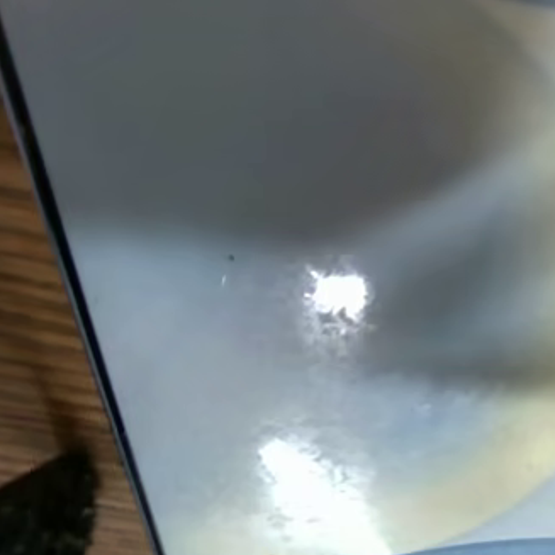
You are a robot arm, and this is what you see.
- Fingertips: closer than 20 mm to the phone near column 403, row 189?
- no
